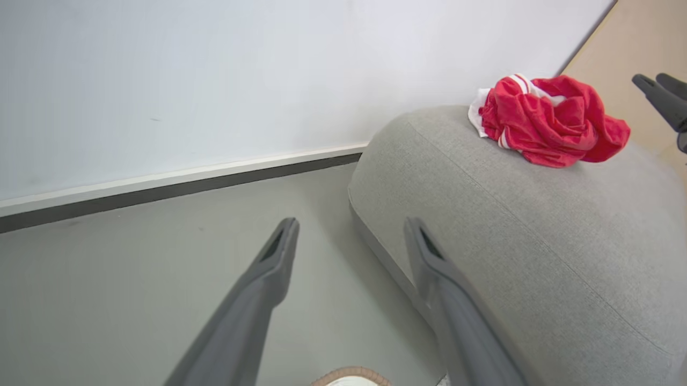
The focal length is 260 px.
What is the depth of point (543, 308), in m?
0.335
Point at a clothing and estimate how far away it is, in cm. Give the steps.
Pixel: (547, 121)
Opposite edges: (491, 88), (617, 153)
Span in pixels = sqrt((617 - 491)^2 + (153 - 88)^2) = 142 px
Real span ≈ 21.8 cm
Depth = focal length * real span / span in pixels = 260 * 21.8 / 142 = 39.9 cm
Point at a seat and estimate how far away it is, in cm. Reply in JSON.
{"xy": [510, 225], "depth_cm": 36.3}
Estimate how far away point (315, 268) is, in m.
0.585
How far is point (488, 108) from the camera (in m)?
0.441
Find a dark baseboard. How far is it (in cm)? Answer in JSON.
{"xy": [187, 185], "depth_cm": 59.6}
